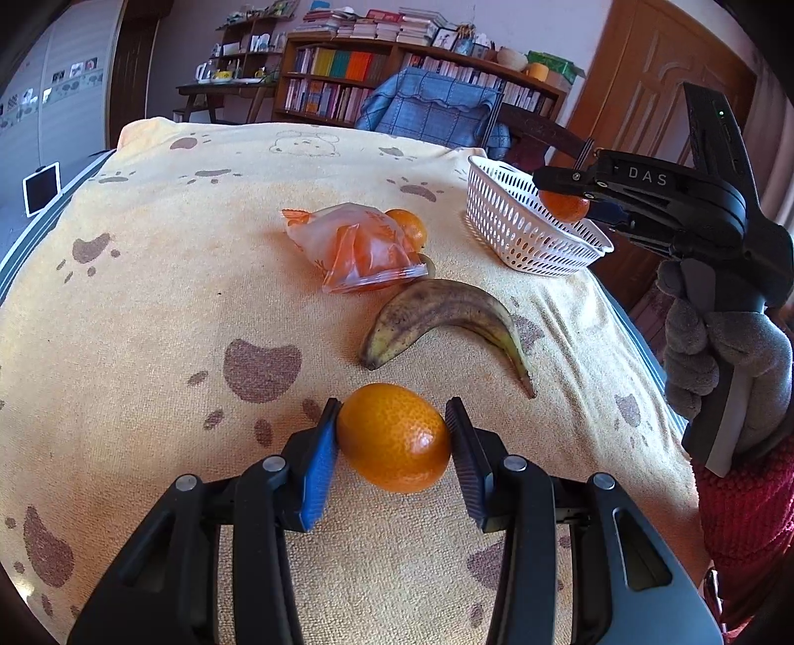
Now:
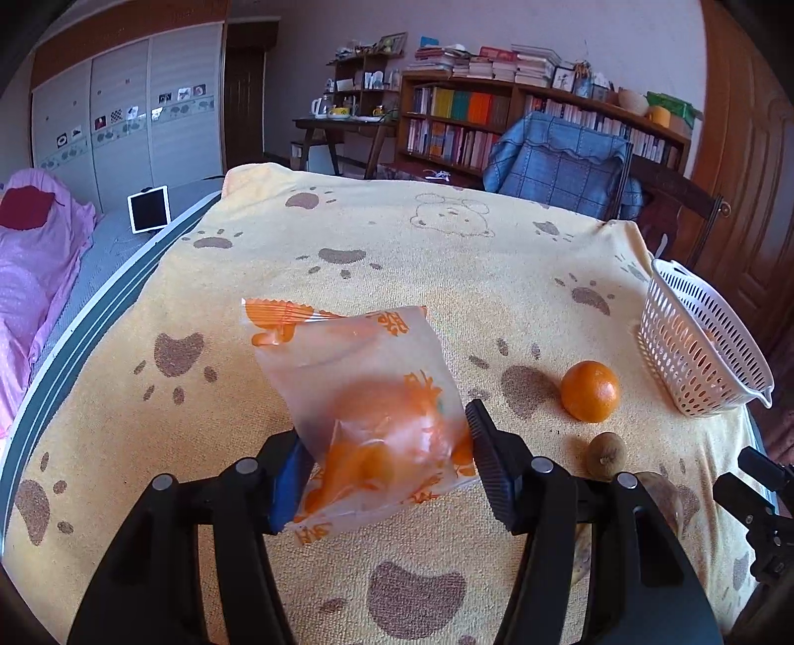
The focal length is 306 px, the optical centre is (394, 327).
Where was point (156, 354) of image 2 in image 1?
[73, 252]
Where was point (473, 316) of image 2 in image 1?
[309, 198]
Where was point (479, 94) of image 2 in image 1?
[359, 53]
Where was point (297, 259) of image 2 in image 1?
[179, 177]
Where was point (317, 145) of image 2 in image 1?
[198, 110]
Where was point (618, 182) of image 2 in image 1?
[485, 127]
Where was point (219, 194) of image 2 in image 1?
[113, 150]
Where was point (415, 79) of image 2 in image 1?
[299, 41]
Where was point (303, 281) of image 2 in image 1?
[183, 188]
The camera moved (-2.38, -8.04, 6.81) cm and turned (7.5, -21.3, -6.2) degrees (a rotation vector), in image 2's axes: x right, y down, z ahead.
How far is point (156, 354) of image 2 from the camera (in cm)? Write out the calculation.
Match in image 1: (73, 252)
Lens distortion: too large to triangulate
Estimated depth ≈ 16.4 cm
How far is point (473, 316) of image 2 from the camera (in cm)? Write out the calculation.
Match in image 1: (309, 198)
Lens distortion: too large to triangulate
Estimated depth ≈ 22.1 cm
